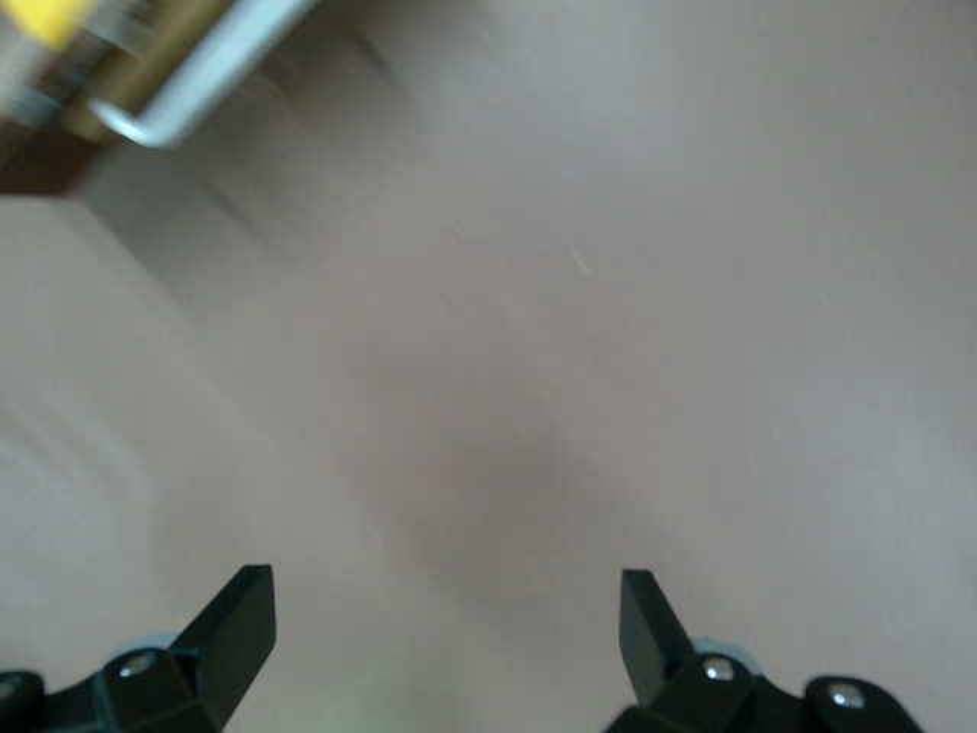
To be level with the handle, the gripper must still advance 6 inches.
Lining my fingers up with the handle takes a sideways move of 4 inches to the left.
